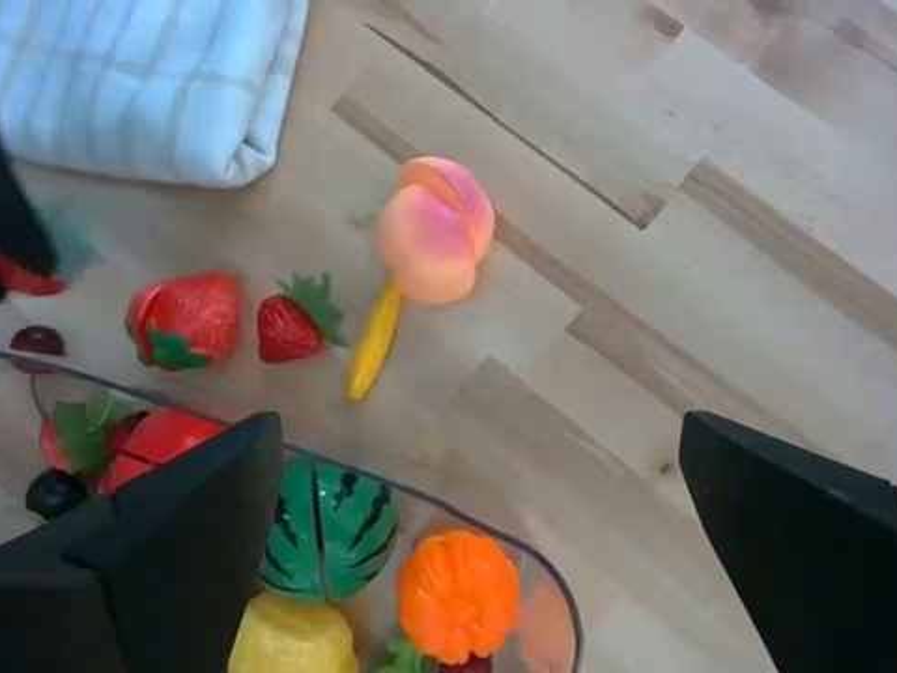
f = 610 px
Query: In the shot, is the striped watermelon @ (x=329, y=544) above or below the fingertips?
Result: Below
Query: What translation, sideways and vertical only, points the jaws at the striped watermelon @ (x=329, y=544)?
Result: 5.3 cm left; 9.7 cm down
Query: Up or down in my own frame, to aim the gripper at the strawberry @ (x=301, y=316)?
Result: Down
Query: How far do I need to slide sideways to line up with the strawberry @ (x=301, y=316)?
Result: 7.4 cm left
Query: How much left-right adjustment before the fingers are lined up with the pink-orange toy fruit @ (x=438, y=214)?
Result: 1.3 cm left
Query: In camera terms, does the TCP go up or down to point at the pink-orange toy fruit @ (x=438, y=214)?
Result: Up
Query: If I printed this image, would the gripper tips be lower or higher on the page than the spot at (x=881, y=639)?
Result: Higher
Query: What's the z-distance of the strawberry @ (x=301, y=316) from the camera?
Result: Around 27.2 cm
